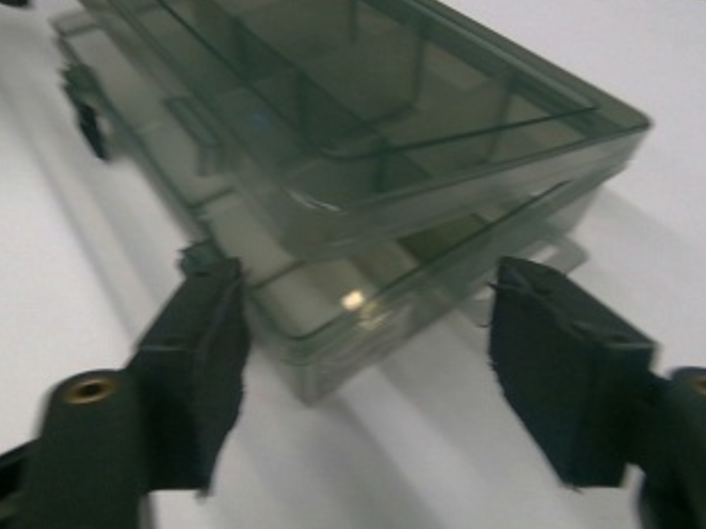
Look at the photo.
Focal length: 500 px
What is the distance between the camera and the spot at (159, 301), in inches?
6.5 in.
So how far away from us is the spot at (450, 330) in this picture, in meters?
0.164 m.
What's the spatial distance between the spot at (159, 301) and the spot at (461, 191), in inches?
4.1 in.
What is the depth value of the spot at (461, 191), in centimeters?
13.0 cm.
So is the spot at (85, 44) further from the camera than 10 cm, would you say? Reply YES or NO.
YES.
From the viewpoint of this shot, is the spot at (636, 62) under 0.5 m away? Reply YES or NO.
YES.
